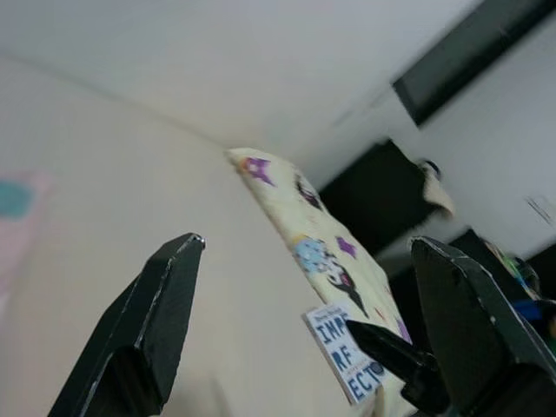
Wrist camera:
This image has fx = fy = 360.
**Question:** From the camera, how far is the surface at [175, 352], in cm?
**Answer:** 8.6 centimetres

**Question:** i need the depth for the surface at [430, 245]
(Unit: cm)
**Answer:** 10.0 centimetres

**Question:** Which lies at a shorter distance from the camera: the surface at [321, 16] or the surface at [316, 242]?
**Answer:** the surface at [321, 16]

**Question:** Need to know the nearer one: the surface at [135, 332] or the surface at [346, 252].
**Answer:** the surface at [135, 332]

